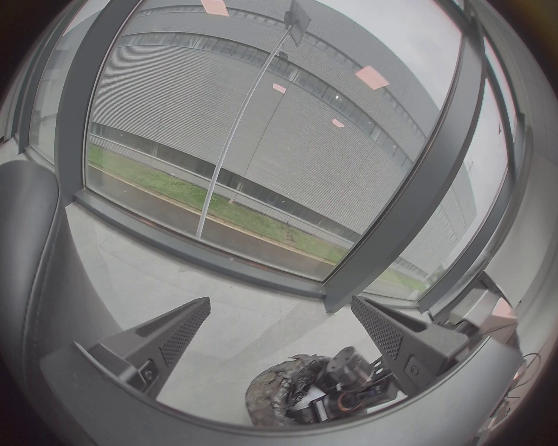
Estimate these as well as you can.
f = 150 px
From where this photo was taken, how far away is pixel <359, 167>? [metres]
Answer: The camera is 0.511 metres from pixel <359, 167>.
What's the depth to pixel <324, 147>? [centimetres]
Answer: 47.2 centimetres.
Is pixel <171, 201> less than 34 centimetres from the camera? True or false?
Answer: false
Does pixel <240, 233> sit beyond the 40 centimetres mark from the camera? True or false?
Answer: true
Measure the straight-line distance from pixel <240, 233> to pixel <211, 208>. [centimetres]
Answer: ~15.4 centimetres
